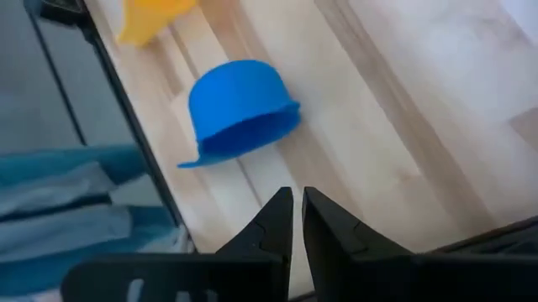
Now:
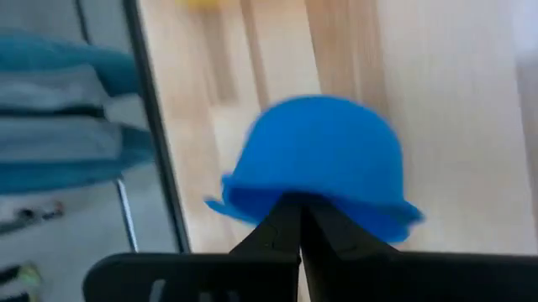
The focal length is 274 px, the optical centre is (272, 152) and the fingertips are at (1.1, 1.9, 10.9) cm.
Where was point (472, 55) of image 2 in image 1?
out of view
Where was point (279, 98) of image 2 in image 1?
[205, 72]
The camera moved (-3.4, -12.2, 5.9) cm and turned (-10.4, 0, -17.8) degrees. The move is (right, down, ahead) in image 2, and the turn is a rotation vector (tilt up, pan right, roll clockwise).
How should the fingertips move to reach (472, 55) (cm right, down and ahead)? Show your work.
Match in image 1: out of view, so can't triangulate
Depth by eye ≈ 12.9 cm
Right of the camera = (x − centre x) × depth / focal length = (472 − 272) × 12.9 / 274 = 9.4 cm
Down from the camera = (y − centre y) × depth / focal length = (55 − 152) × 12.9 / 274 = -4.6 cm
Offset = (right, down, depth) − fingertips = (9.4, -4.6, 12.9) − (1.1, 1.9, 10.9) = (8.3, -6.5, 2.0) cm
Would the fingertips close on that exact spot? no
